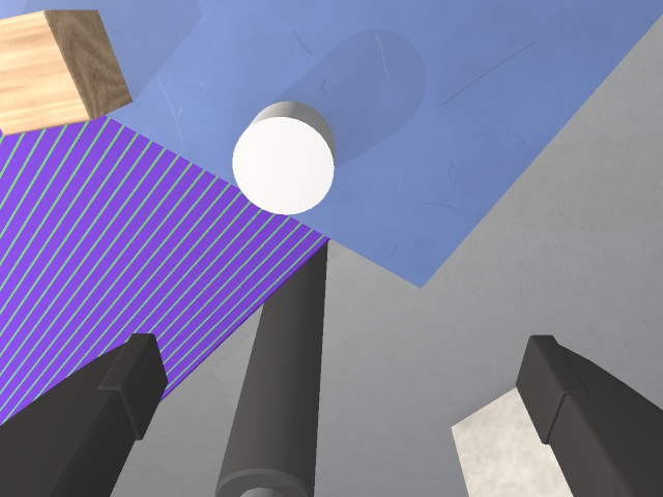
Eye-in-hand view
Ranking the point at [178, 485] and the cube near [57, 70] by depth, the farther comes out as the point at [178, 485].
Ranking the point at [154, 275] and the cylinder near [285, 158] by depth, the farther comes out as the point at [154, 275].
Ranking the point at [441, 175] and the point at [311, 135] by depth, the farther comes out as the point at [441, 175].
